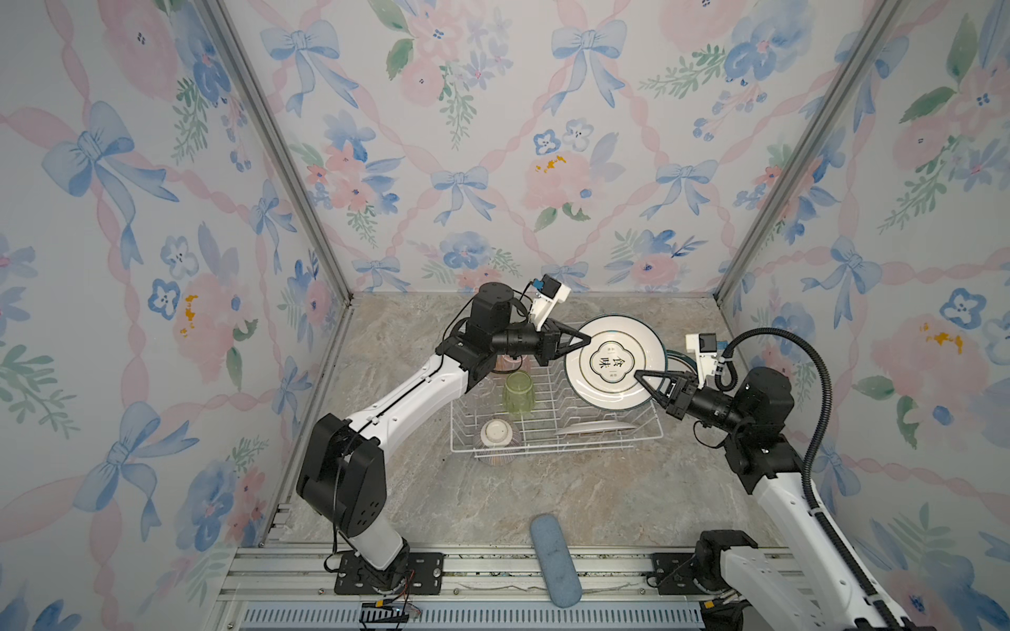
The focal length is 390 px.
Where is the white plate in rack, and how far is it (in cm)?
(591, 425), 84.0 cm
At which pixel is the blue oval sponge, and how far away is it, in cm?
(550, 545), 76.3 cm
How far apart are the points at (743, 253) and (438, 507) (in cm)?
104.9
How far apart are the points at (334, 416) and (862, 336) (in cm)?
95.7
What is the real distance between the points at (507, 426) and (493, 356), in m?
0.297
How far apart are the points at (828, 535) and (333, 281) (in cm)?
122.1
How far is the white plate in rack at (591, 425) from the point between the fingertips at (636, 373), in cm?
18.7
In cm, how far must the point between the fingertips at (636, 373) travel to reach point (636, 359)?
2.7
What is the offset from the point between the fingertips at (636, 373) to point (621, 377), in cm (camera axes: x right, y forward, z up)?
-2.4, 0.9, -0.9
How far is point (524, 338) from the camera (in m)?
0.667
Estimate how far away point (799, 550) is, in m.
0.480
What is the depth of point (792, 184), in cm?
93.8
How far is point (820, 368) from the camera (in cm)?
50.9
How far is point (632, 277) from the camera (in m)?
1.223
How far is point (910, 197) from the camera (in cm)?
67.5
